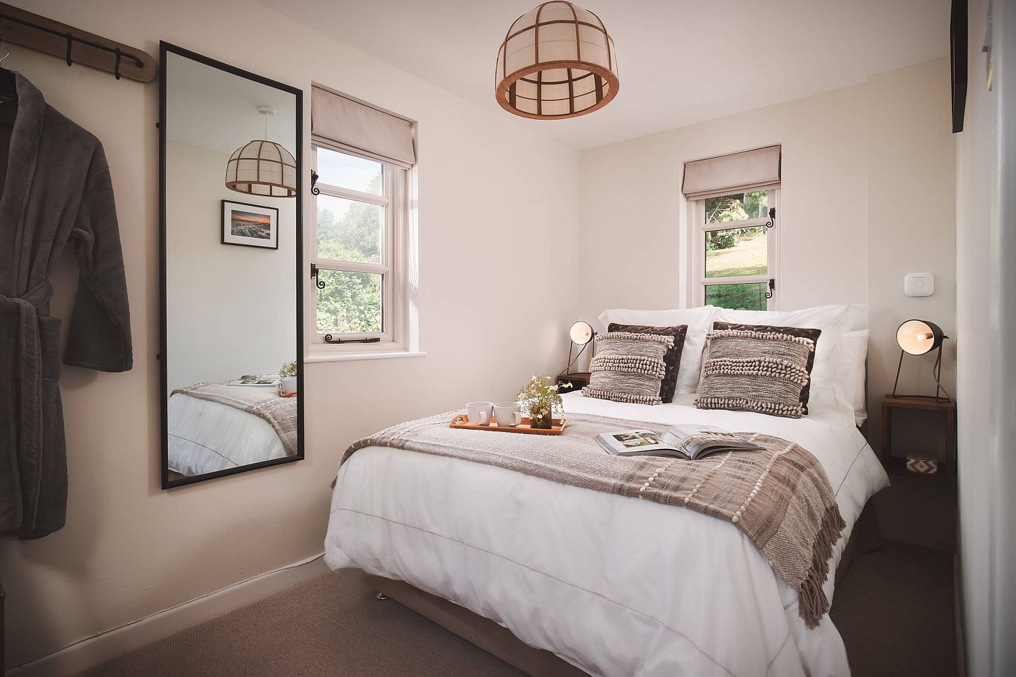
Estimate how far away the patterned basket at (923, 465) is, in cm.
253.3
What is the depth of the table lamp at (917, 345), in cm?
254.1
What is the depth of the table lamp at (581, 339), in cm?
379.3
